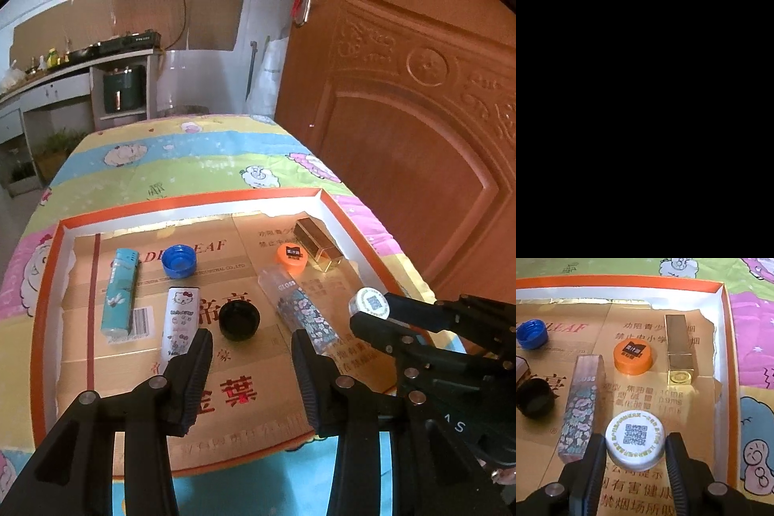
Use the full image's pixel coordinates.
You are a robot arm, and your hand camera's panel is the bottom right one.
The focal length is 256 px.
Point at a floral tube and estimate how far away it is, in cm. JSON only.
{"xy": [580, 409], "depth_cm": 15.5}
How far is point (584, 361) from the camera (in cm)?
18.4
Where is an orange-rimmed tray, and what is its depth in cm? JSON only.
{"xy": [731, 384], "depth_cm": 15.7}
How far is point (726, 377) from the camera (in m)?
0.172
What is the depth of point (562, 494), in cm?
7.6
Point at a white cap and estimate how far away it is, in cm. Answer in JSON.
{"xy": [636, 439], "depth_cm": 11.7}
